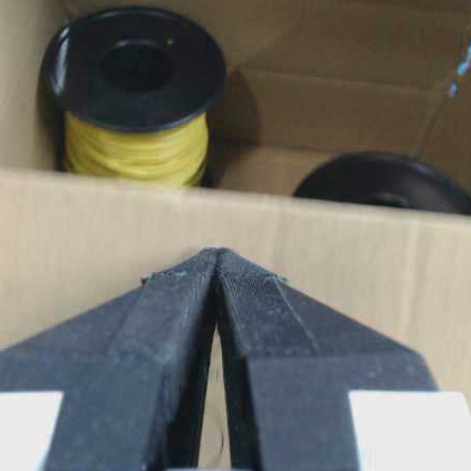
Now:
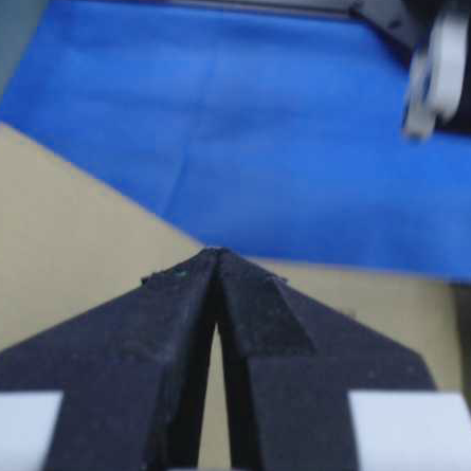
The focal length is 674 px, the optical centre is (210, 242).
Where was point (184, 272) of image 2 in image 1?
on the gripper
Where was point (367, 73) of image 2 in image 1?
out of view
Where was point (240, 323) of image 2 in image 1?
on the gripper
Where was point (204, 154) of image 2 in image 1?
out of view
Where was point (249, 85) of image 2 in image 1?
out of view
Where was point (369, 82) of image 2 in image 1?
out of view
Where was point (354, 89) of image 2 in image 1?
out of view
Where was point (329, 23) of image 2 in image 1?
out of view
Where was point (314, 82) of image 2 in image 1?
out of view
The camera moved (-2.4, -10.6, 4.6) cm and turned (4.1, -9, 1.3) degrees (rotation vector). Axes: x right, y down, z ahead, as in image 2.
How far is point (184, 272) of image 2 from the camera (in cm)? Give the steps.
Same point in image 1: it moves with the camera, so can't triangulate
Depth by eye ~ 12.8 cm
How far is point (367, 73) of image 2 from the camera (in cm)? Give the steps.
Same point in image 1: out of view, so can't triangulate
Depth by eye ~ 52.5 cm
